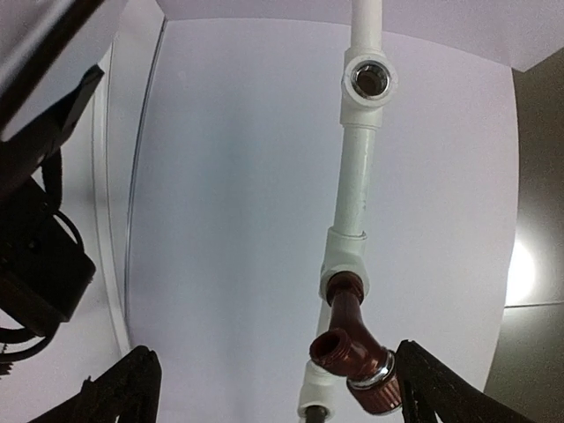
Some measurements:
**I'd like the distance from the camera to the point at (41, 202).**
About 12.3 cm.

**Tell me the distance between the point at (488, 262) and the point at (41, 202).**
About 81.0 cm.

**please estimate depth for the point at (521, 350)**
About 61.9 cm.

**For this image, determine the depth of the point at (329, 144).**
About 62.6 cm.

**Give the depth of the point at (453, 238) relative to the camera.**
About 61.3 cm.

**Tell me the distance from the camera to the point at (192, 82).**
About 64.1 cm.

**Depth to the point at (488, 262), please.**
About 60.8 cm.

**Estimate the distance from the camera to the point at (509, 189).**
About 60.7 cm.

